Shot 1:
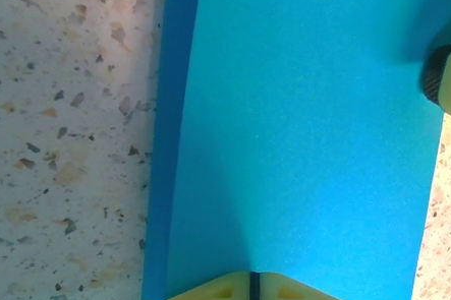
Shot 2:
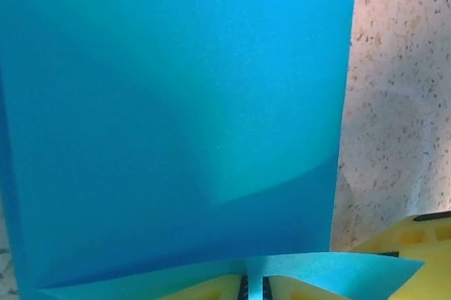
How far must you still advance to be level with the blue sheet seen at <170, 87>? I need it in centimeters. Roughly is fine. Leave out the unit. 2
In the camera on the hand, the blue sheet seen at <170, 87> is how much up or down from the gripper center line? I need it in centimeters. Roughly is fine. up: 4
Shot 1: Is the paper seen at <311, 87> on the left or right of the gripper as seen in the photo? right
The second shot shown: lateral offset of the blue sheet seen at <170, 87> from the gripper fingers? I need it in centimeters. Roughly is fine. left: 2
